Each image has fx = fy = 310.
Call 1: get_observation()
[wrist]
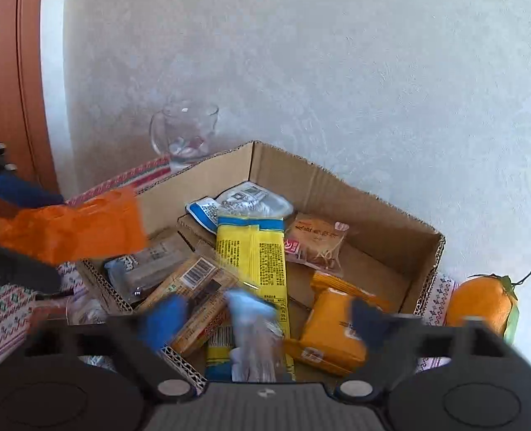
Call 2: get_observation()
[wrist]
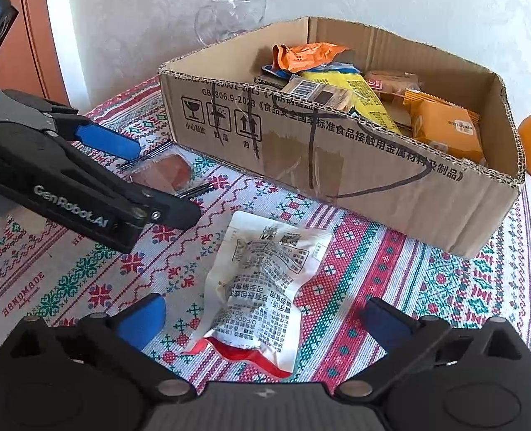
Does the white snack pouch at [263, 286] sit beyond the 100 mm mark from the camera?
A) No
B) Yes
B
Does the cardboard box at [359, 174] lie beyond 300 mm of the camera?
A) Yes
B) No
B
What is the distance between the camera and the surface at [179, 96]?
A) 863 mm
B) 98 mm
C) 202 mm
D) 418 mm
C
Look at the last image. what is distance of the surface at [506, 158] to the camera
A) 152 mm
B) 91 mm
A
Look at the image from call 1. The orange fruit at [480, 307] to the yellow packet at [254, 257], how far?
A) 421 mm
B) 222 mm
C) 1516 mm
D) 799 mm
B
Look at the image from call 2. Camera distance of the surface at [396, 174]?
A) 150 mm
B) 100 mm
A
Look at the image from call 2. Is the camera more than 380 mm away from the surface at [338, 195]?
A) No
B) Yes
A
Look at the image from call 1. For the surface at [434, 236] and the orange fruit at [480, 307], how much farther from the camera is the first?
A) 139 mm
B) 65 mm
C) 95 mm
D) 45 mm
D
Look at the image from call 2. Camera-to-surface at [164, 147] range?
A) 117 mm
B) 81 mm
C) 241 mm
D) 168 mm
C
